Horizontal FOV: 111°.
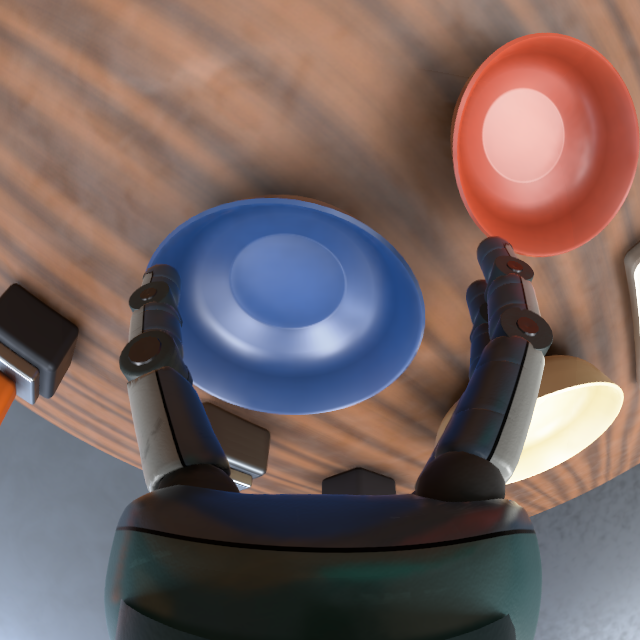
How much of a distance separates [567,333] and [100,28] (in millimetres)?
396

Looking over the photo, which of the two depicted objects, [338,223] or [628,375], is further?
[628,375]

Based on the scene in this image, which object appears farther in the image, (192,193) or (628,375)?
(628,375)

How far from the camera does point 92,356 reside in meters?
0.27

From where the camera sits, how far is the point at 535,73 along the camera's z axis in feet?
0.34

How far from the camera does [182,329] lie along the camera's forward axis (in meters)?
0.19

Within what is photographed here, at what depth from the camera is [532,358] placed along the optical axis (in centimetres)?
6.1

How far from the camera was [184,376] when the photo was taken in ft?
0.28

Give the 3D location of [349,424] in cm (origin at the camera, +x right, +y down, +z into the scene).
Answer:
(3.0, 10.8, 32.6)

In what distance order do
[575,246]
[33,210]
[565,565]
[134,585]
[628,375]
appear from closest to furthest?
[134,585]
[575,246]
[33,210]
[628,375]
[565,565]

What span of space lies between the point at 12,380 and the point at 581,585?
288.9 cm

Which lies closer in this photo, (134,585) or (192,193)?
(134,585)

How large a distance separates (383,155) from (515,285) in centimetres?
10.6

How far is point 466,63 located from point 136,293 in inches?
6.97

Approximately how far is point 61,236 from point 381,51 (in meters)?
0.23

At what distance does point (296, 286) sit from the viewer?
0.661 feet

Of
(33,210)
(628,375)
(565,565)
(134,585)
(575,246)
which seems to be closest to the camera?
(134,585)

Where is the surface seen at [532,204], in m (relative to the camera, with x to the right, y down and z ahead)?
(0.119, -0.065, 0.150)

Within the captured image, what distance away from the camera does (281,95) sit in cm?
13.2

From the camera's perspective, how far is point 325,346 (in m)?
0.23

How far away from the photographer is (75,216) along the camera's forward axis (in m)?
0.17

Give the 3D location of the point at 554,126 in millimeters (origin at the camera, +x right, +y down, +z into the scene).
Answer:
(125, -103, 122)

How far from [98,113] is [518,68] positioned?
0.716 ft
